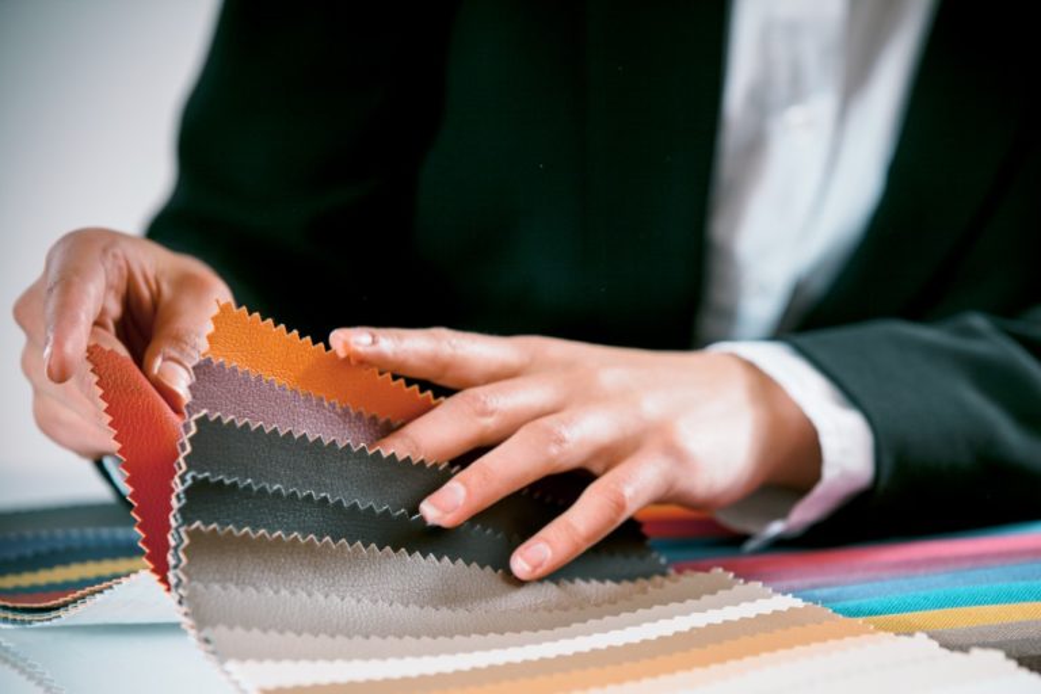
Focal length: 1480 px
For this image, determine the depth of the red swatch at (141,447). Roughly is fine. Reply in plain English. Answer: Around 53 centimeters.
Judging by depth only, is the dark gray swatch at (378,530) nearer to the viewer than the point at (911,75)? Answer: Yes
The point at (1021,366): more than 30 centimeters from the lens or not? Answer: Yes
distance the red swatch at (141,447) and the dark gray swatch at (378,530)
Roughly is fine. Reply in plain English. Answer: 9 centimeters or so.
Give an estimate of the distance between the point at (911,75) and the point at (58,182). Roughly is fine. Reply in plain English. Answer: 46 centimeters or so.
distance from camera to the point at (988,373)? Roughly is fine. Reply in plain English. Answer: 75 centimeters.
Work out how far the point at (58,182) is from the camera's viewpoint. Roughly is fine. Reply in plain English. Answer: Depth: 67 centimeters.
